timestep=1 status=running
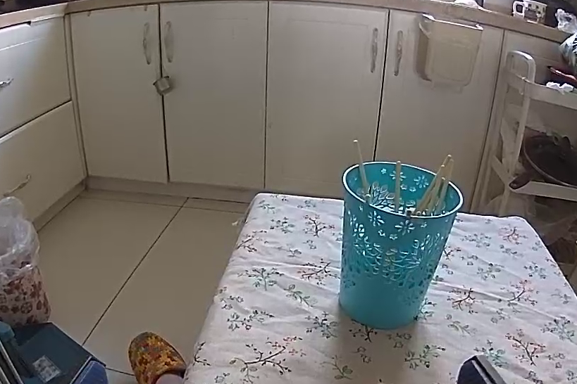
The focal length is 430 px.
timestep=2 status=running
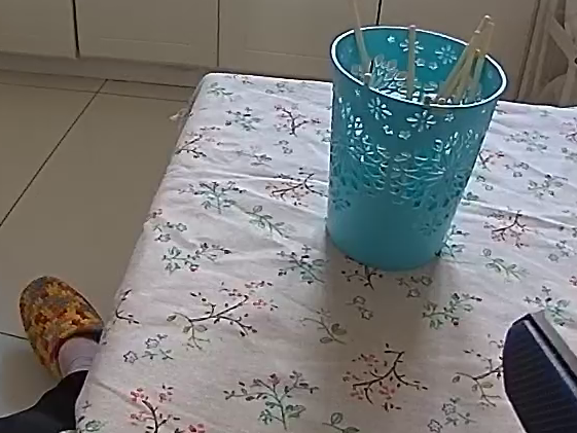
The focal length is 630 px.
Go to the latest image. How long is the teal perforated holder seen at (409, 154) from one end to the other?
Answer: 19.8 centimetres
